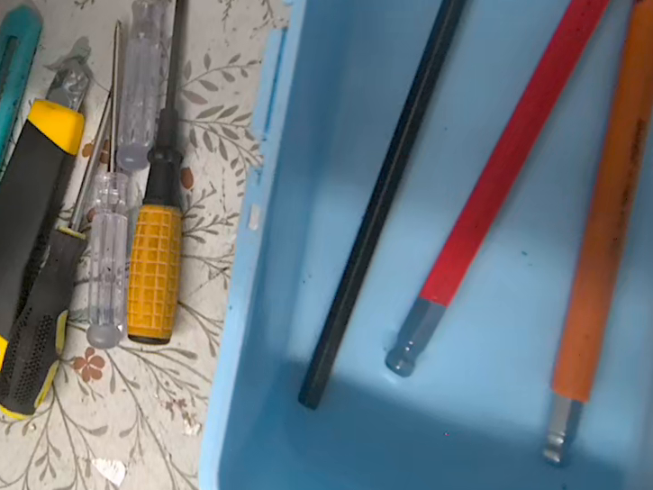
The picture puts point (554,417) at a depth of 24.2 centimeters.
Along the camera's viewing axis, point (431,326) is 24.3 centimeters out.
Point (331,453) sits 25.1 centimeters from the camera.
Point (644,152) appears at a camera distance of 24.5 centimeters.
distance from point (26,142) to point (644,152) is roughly 24.4 centimeters
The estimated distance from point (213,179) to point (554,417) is 14.6 centimeters.
